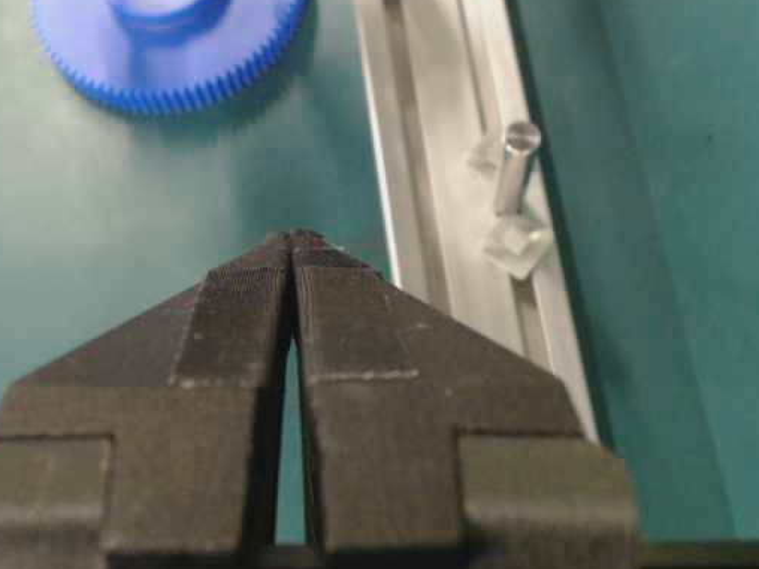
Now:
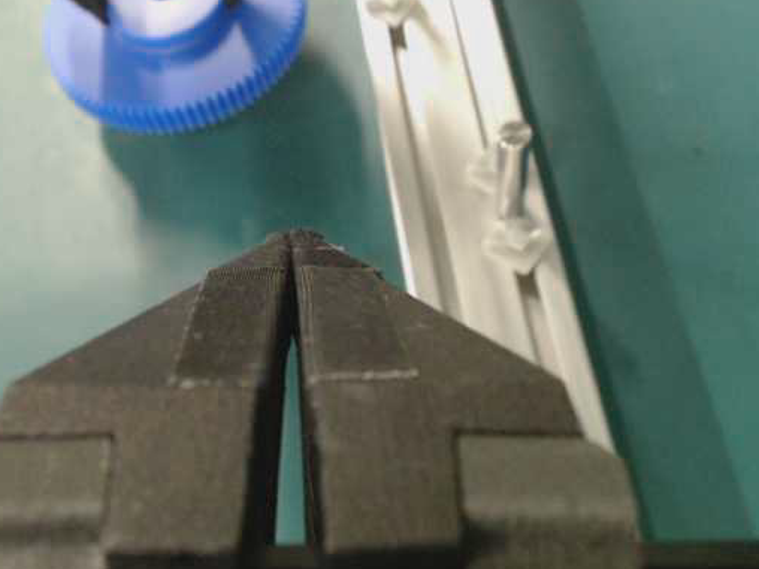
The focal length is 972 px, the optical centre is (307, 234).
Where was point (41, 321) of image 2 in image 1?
[2, 301]
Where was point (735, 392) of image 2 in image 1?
[732, 405]
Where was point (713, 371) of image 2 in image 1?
[710, 381]
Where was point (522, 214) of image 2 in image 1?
[521, 212]
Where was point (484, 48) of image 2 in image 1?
[485, 16]
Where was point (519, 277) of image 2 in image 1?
[514, 281]
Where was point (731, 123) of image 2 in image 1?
[744, 107]
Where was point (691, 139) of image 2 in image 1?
[700, 124]
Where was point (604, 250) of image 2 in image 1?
[603, 244]
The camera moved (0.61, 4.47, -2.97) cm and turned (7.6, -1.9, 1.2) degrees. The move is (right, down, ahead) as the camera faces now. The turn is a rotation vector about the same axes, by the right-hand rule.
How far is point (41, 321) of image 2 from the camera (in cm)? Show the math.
Same point in image 1: (2, 301)
Lens distortion: small
With the camera's turn undone = (2, 301) rotated by (-7.6, 1.9, -1.2) degrees = (35, 437)
Parallax in y = 437 - 321 = 116 px
Pixels from centre = 437 - 234 = 203 px
Depth = (focal length * move down - pixels from centre * move ahead) / parallax = (972 * 4.47 - 203 * (-2.97)) / 116 = (4344.84 - (-602.91)) / 116 = 4947.75 / 116 = 42.7 cm
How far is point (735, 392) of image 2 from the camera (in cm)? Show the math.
Same point in image 1: (732, 405)
Lens distortion: small
With the camera's turn undone = (732, 405) rotated by (-7.6, 1.9, -1.2) degrees = (791, 536)
Parallax in y = 536 - 392 = 144 px
Pixels from centre = 536 - 234 = 302 px
Depth = (focal length * move down - pixels from centre * move ahead) / parallax = (972 * 4.47 - 302 * (-2.97)) / 144 = (4344.84 - (-896.94)) / 144 = 5241.78 / 144 = 36.4 cm
